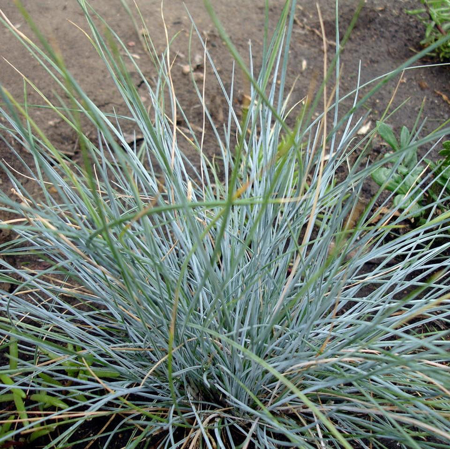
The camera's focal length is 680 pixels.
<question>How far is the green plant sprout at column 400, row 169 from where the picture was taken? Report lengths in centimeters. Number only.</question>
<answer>54.9</answer>
